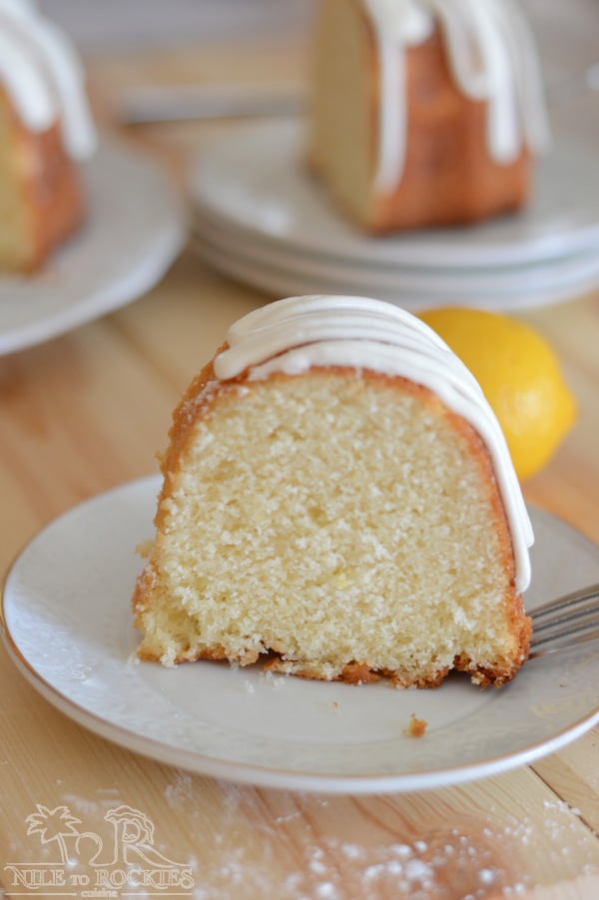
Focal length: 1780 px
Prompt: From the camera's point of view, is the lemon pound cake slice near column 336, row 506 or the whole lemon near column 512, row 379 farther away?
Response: The whole lemon.

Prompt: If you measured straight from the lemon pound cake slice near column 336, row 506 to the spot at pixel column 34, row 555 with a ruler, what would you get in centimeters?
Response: 8.7 cm.

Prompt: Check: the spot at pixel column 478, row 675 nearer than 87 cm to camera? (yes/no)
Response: Yes.

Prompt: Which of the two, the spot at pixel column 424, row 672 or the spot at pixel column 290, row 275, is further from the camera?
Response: The spot at pixel column 290, row 275.

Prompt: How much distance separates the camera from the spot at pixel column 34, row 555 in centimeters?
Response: 48.0 cm.

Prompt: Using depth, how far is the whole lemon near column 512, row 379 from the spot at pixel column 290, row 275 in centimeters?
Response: 18.8 cm.

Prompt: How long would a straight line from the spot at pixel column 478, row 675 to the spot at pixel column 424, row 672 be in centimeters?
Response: 1.4 cm.

